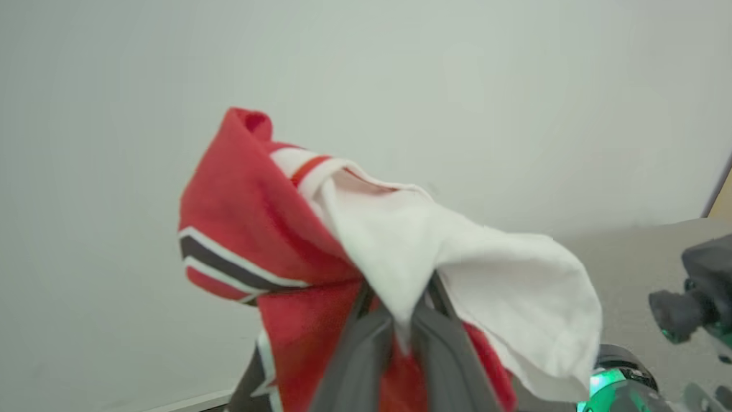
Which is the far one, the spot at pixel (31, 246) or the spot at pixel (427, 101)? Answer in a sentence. Between the spot at pixel (31, 246) and the spot at pixel (427, 101), the object deeper in the scene is the spot at pixel (427, 101).
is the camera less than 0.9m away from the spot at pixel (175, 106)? Yep
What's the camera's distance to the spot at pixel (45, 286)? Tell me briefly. The depth of the spot at pixel (45, 286) is 0.454m.
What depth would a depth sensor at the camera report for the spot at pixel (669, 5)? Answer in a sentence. Measured from the camera, the spot at pixel (669, 5) is 0.767m away.
